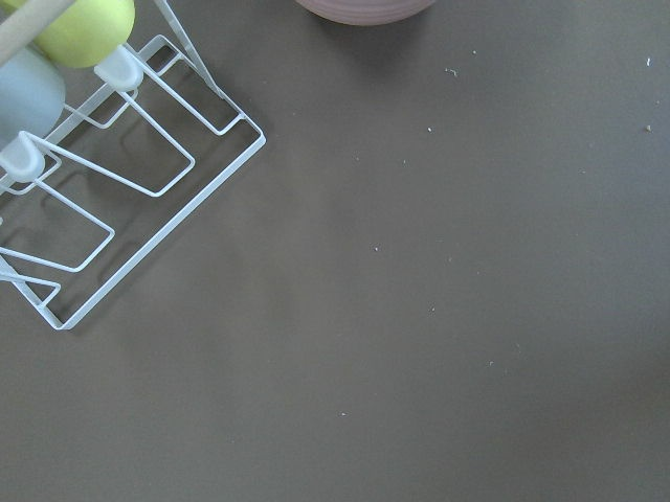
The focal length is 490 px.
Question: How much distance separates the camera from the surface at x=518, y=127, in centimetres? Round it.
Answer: about 41 centimetres

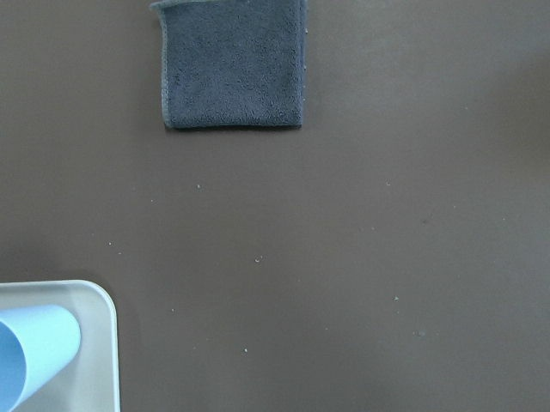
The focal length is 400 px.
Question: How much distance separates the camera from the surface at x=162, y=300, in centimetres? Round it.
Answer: about 35 centimetres

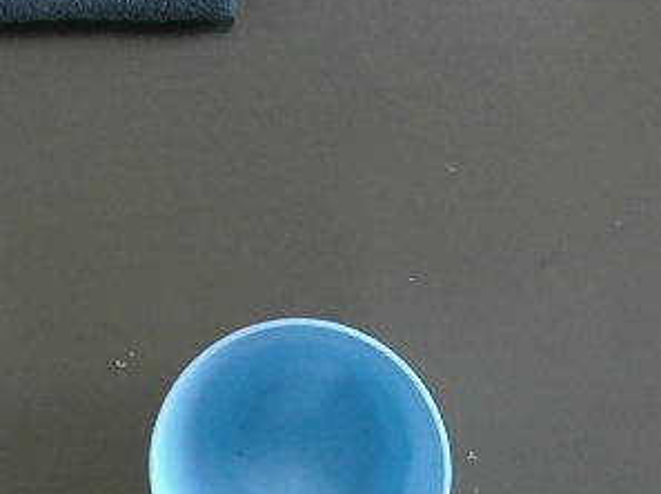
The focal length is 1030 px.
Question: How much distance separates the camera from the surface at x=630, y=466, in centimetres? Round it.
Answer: about 34 centimetres

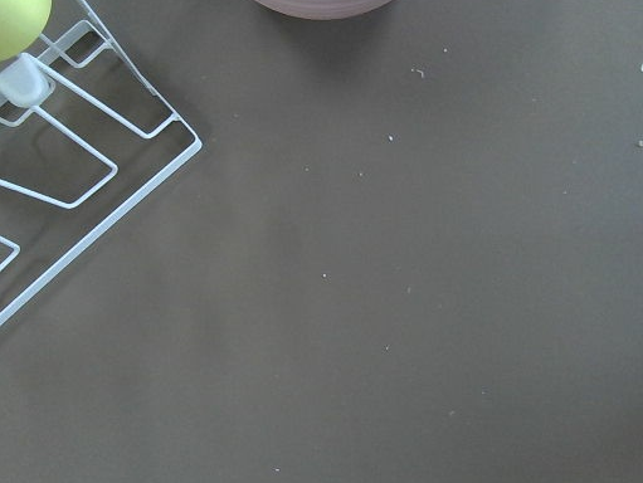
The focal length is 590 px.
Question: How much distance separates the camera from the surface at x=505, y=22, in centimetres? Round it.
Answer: about 44 centimetres

